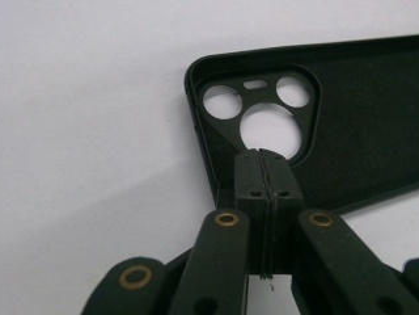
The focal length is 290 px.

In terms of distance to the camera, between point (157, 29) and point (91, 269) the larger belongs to point (157, 29).
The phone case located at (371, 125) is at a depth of 0.137 m.
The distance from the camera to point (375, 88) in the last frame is 0.150 m.
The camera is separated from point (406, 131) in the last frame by 0.139 m.
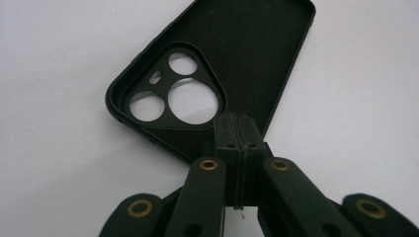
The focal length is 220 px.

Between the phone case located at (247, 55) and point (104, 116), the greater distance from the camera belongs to the phone case located at (247, 55).
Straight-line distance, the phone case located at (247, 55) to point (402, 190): 0.125 m.
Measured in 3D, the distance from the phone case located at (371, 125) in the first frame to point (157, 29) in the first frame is 0.119 m.
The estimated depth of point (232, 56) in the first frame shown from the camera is 0.127 m.
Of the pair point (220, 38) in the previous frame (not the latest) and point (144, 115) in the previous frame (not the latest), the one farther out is point (220, 38) in the previous frame (not the latest).
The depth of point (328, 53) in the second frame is 0.167 m.
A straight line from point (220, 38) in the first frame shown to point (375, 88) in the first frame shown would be 0.089 m long.
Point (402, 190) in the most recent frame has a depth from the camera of 0.127 m.
